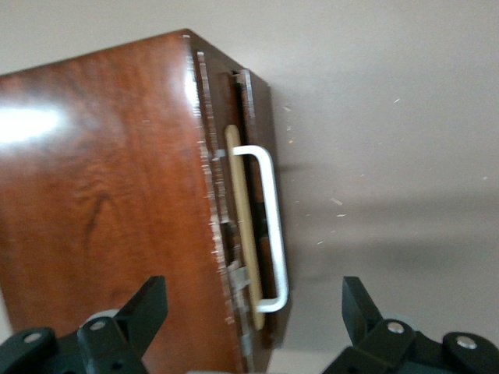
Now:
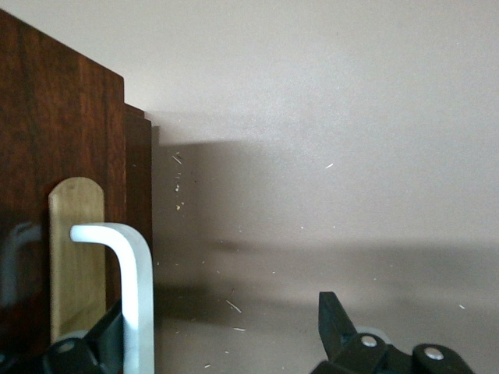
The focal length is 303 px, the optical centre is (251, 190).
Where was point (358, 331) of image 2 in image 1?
on the gripper
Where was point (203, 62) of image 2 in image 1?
[298, 36]
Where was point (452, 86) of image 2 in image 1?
[477, 34]
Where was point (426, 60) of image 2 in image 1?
[460, 18]
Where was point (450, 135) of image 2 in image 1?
[476, 68]
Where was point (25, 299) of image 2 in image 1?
moved
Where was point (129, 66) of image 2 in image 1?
[238, 45]
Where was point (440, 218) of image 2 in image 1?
[470, 122]
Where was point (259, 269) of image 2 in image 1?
[352, 173]
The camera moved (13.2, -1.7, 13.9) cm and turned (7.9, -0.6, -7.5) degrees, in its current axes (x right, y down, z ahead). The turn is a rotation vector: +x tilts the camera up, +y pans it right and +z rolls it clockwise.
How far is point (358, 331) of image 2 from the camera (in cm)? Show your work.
Match in image 1: it moves with the camera, so can't triangulate
Depth by eye ≈ 11.6 cm
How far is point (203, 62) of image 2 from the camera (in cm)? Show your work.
Match in image 1: (298, 36)
Lens distortion: small
Without the rotation = (298, 36) rotated by (-7.9, 0.6, 7.5) degrees = (315, 92)
Shift in x = 315 - 203 = 112 px
Pixels from centre = 315 - 251 = 64 px
Depth = (focal length × move right - pixels from centre × move ahead) / shift = (303 × 13.2 - 64 × 13.9) / 112 = (3999.6 - 889.6) / 112 = 3110 / 112 = 27.8 cm
